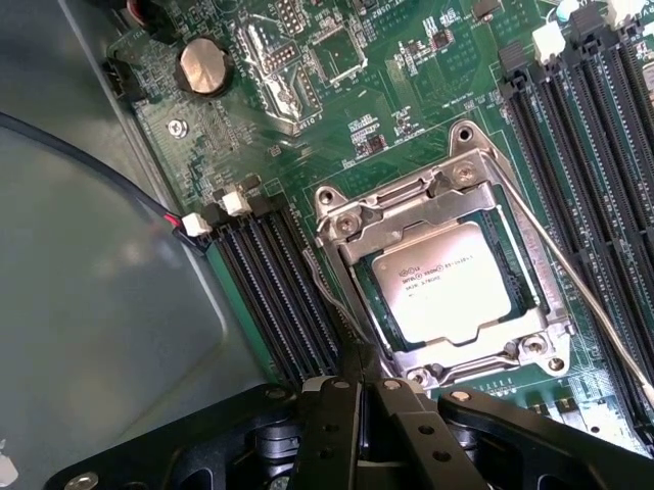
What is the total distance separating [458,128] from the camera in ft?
0.468

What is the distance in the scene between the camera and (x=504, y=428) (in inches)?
3.47

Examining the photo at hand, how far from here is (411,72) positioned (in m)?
0.143

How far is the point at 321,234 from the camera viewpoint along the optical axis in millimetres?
163

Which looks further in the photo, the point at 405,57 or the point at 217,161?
the point at 217,161

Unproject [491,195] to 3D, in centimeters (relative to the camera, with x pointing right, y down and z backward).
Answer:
(5.7, -1.9, -13.9)

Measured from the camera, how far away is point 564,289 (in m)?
0.146

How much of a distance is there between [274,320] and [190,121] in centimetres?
9.2

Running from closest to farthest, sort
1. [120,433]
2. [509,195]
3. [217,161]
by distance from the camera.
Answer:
[120,433] < [509,195] < [217,161]

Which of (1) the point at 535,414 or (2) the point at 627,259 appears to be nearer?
(1) the point at 535,414

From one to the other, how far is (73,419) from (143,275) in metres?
0.055

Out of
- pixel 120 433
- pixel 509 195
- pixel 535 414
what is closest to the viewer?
pixel 535 414

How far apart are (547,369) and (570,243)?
51 mm

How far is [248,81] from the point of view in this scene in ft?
0.519

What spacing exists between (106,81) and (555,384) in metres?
0.220

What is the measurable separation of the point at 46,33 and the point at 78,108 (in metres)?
0.030

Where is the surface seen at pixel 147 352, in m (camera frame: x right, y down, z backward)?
(-0.062, 0.036, -0.138)

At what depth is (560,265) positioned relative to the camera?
0.143 meters

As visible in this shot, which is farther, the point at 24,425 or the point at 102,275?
the point at 102,275

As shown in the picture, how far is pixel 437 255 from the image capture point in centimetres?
14.9

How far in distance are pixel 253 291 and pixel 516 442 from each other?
0.119 metres

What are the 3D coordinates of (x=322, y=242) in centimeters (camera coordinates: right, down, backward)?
(-0.2, -0.3, -16.2)

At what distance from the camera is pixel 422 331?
0.158 meters
